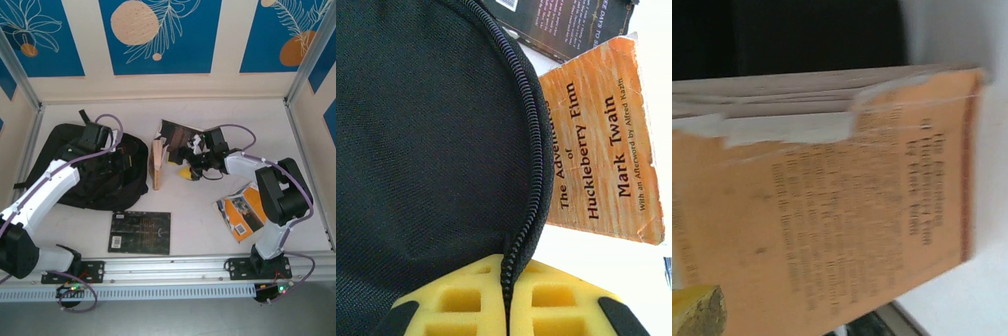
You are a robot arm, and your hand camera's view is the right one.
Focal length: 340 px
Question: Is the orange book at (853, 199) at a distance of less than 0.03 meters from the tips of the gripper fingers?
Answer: nope

